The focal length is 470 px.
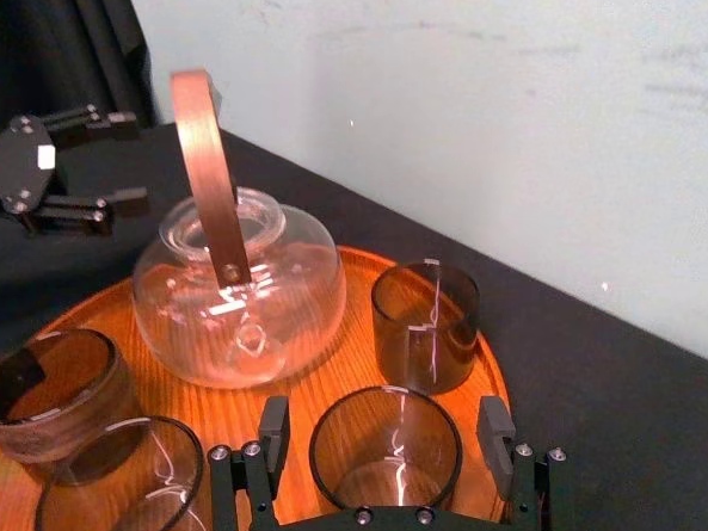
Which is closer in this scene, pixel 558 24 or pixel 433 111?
pixel 558 24

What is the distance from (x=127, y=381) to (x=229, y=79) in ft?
1.743

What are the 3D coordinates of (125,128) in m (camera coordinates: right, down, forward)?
(-0.165, -0.099, 0.344)

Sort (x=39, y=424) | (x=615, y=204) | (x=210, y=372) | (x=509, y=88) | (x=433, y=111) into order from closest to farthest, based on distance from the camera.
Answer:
(x=39, y=424)
(x=210, y=372)
(x=615, y=204)
(x=509, y=88)
(x=433, y=111)

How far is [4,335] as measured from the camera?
373 millimetres

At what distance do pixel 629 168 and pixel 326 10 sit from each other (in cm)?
32.5

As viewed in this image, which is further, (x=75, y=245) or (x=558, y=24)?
(x=75, y=245)

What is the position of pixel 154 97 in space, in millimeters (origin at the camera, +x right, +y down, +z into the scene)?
(-390, -330, 931)

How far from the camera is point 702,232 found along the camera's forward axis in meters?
0.282

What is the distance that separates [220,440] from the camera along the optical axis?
27.6 centimetres

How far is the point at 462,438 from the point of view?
0.264 m

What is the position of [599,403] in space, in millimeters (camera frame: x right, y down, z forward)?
(150, 84, 279)

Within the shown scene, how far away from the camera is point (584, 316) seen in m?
0.343

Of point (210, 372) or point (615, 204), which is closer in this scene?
point (210, 372)

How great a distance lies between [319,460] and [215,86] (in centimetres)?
65.9

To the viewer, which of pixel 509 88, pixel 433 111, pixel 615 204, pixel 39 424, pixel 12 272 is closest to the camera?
pixel 39 424

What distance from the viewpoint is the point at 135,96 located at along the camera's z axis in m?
0.888

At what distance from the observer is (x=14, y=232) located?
20.31 inches

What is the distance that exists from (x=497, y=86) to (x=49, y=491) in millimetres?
362

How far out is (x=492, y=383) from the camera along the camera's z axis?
285 mm

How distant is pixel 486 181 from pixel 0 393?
0.363m

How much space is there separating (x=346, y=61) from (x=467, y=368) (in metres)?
0.334

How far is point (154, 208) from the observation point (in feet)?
1.775
